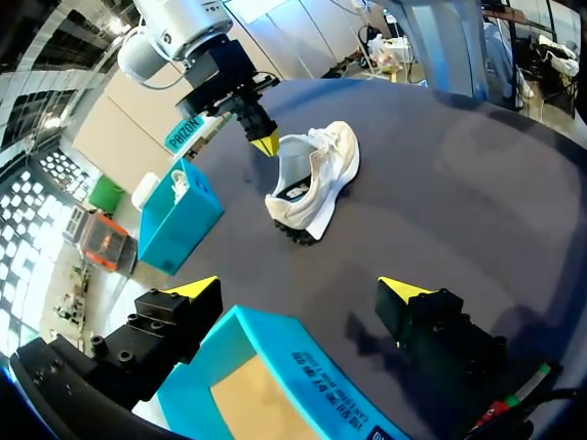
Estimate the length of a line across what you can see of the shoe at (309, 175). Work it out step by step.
Actual size: about 13.7 cm
Endpoints: (279, 159), (340, 192)
Apparent size = sqrt((340 - 279)^2 + (192 - 159)^2) = 69 px
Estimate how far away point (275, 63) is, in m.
2.091
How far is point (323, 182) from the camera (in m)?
0.386
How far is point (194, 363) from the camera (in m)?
0.246
